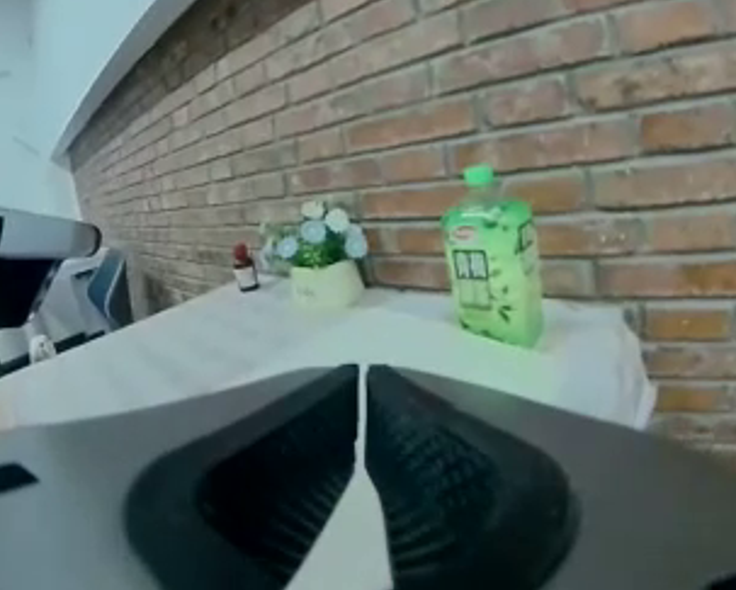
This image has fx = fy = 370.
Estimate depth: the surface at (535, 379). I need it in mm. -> About 284 mm from the camera.
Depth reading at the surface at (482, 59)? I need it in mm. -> It's 392 mm away.
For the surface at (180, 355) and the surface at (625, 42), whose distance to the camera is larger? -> The surface at (180, 355) is more distant.
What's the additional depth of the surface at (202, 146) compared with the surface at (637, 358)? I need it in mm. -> About 456 mm further away.
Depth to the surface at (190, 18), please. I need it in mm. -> Around 706 mm.
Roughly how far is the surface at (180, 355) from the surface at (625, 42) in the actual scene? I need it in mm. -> approx 747 mm
